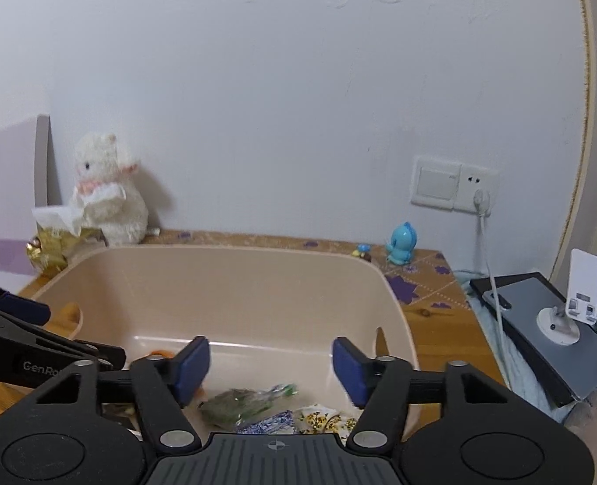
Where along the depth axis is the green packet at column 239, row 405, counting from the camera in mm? Approximately 254 millimeters.
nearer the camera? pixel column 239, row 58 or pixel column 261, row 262 Pixel column 261, row 262.
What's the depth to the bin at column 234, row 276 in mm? Approximately 322 millimeters.
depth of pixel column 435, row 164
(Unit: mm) Approximately 554 millimeters.
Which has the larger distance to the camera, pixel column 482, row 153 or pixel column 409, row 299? Pixel column 482, row 153.
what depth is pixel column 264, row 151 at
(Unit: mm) Approximately 581 millimeters.
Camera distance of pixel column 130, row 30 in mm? Approximately 486 millimeters.
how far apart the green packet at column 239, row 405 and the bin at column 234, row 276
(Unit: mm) Approximately 127 millimeters.
